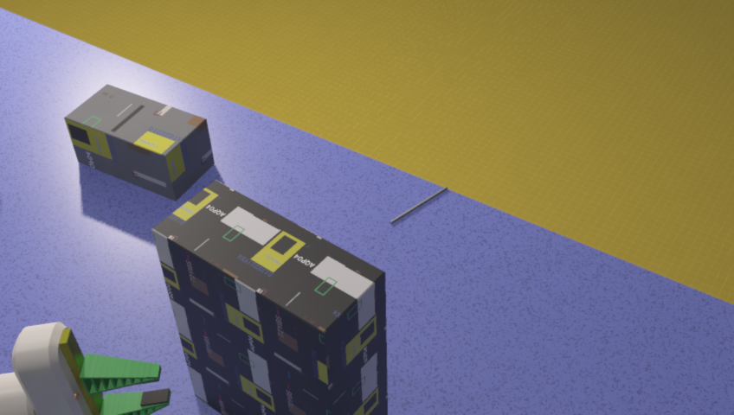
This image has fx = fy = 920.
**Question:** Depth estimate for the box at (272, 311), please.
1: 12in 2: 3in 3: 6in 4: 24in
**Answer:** 4: 24in

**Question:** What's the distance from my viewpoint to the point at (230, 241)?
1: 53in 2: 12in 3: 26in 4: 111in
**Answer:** 3: 26in

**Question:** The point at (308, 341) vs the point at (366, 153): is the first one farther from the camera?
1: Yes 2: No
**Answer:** 2: No

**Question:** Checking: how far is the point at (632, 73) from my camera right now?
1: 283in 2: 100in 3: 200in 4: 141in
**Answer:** 2: 100in

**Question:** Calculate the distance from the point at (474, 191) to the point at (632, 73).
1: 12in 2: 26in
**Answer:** 2: 26in

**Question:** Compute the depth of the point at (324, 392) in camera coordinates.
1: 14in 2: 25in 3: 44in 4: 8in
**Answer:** 2: 25in

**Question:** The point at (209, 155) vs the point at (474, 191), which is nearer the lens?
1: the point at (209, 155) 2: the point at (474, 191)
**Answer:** 1: the point at (209, 155)

